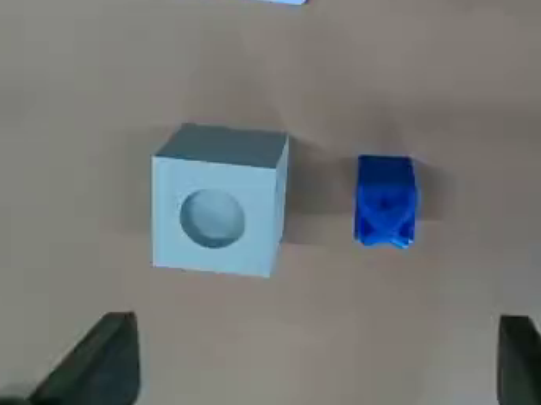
Suppose the picture were reflected as in a mirror. Where would the block at (220, 222) sit relative to the gripper, right or left?

Right.

Should a stitched panorama frame go on the right or left edge to reveal more space on the block at (220, 222)'s side of the gripper?

Left.

With columns numbered from the left edge, is the column shift that would bring the toy to the centre positive or negative?

Negative.

